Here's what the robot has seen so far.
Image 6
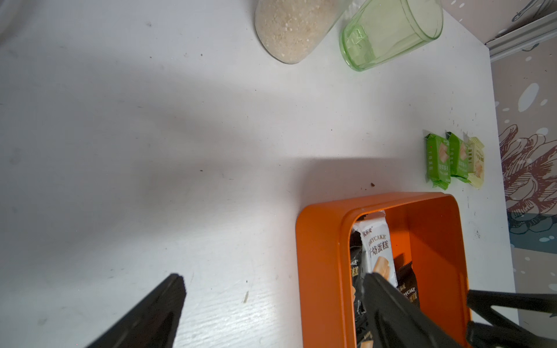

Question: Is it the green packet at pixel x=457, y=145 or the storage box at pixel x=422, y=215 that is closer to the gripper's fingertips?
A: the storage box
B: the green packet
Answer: A: the storage box

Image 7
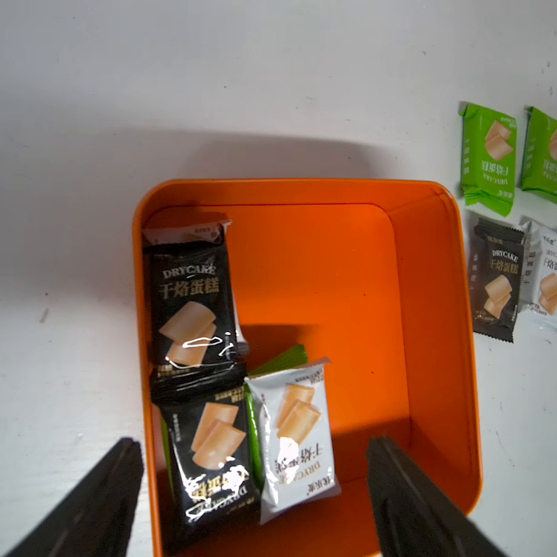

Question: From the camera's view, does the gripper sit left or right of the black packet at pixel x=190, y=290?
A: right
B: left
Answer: A: right

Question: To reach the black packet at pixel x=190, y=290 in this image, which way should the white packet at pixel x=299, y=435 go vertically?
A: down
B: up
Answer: B: up

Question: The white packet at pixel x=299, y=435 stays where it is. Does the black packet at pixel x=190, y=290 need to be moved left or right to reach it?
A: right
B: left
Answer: A: right

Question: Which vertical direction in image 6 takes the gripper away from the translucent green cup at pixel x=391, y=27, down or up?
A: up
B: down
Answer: B: down

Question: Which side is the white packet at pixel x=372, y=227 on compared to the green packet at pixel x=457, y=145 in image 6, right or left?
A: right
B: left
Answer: B: left

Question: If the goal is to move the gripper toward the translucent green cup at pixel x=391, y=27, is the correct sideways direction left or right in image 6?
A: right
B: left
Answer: A: right

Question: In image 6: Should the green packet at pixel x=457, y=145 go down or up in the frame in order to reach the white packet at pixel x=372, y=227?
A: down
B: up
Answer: A: down

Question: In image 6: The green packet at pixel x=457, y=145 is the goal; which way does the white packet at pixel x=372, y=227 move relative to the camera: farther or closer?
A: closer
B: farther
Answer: B: farther

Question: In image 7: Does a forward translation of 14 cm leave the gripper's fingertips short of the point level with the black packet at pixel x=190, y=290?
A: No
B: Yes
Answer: A: No

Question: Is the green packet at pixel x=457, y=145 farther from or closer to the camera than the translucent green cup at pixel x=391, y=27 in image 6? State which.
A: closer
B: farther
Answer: B: farther

